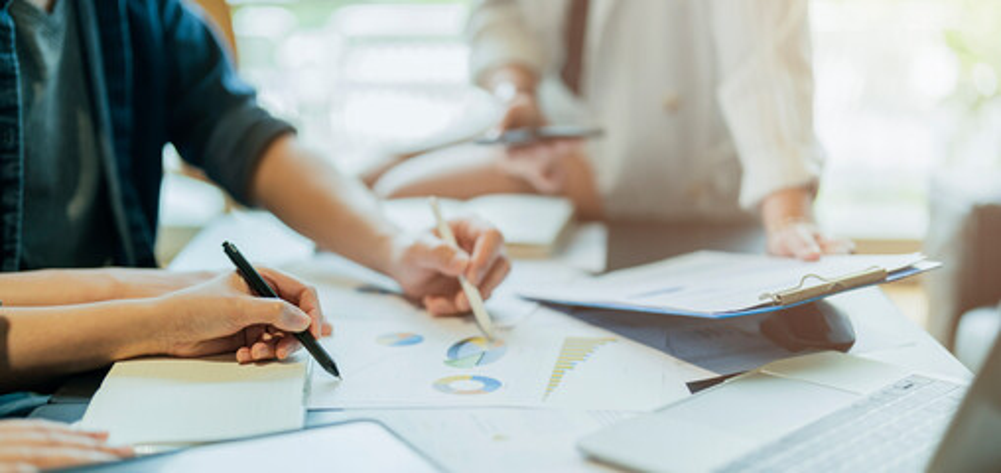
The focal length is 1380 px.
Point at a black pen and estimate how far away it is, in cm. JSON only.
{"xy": [268, 292], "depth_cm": 99.2}
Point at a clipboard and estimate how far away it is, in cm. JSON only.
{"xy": [728, 282], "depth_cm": 107.1}
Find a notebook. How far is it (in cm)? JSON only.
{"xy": [198, 401], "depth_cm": 91.1}
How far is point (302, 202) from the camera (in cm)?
128.7
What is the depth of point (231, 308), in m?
0.963
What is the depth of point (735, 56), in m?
1.316
